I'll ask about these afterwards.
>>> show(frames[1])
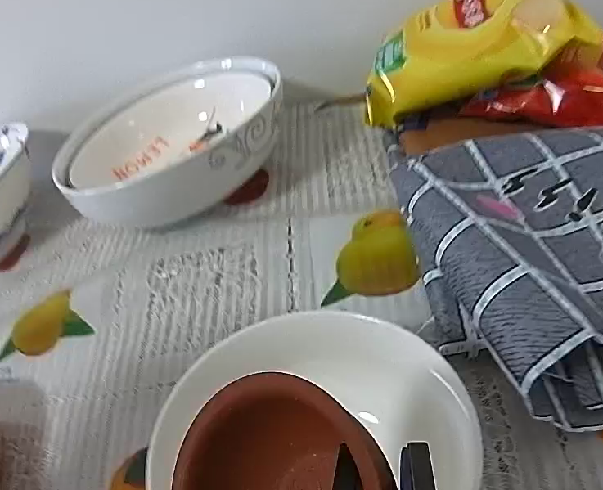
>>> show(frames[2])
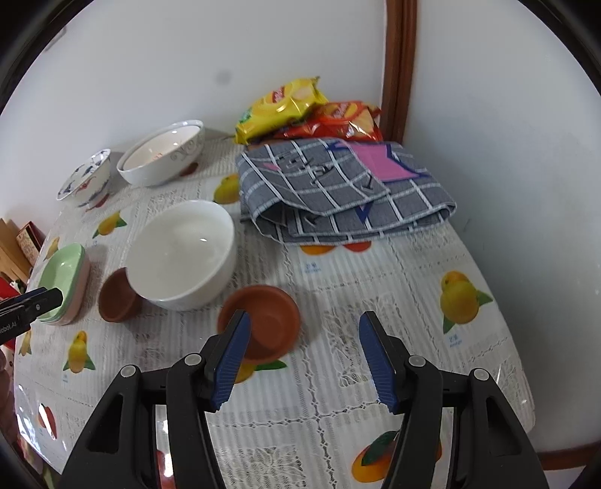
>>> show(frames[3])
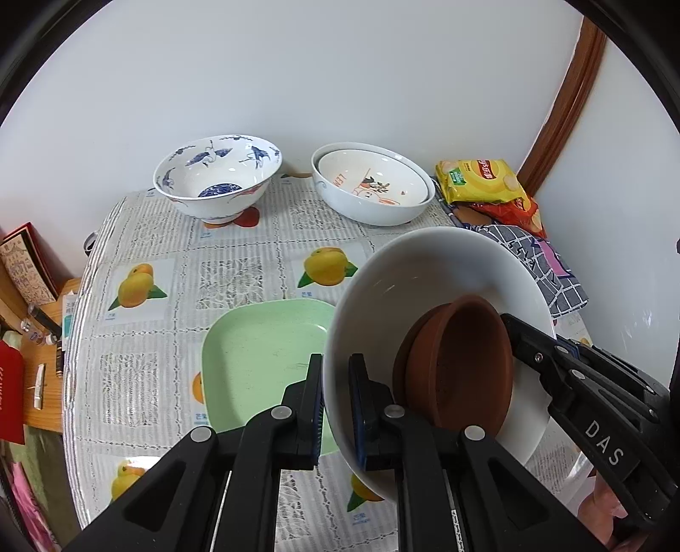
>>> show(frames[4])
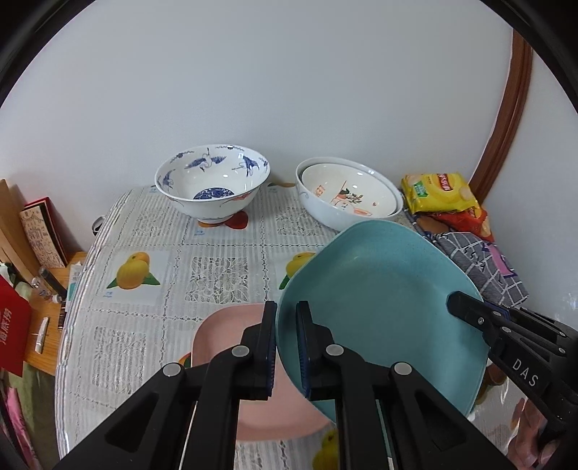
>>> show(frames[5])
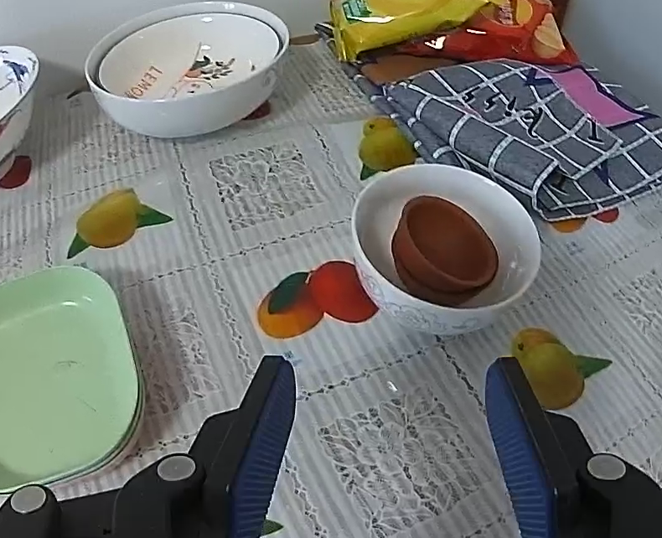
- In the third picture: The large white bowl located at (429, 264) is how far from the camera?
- 12 centimeters.
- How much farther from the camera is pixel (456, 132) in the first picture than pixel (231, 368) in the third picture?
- 15 centimeters.
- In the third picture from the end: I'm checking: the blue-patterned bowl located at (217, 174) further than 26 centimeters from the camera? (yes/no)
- Yes.
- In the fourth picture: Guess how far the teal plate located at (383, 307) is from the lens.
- 14 centimeters.
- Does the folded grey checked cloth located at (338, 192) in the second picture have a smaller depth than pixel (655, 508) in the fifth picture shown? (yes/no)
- No.
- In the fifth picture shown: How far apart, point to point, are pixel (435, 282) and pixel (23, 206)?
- 35 centimeters.
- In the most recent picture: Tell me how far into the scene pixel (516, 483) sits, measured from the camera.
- 9 centimeters.
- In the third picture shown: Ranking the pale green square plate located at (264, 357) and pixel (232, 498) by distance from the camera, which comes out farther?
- The pale green square plate located at (264, 357).
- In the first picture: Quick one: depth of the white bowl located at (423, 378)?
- 18 centimeters.
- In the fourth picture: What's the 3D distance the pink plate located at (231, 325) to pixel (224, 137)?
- 33 centimeters.
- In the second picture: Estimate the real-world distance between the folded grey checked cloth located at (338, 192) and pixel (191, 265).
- 20 centimeters.
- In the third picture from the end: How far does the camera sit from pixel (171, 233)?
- 31 centimeters.
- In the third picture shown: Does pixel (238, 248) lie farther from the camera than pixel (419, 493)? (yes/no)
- Yes.
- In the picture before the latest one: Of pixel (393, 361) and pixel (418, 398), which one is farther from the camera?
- Pixel (393, 361).
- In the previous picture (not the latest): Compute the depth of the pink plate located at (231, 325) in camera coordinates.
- 22 centimeters.
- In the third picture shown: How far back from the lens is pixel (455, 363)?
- 11 centimeters.
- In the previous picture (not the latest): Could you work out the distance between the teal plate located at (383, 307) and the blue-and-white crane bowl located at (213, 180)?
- 35 centimeters.
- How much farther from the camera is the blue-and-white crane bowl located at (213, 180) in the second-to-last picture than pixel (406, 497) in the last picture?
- 11 centimeters.
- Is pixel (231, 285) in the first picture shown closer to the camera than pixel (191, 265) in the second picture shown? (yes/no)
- No.
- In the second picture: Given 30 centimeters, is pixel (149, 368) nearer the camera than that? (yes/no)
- Yes.
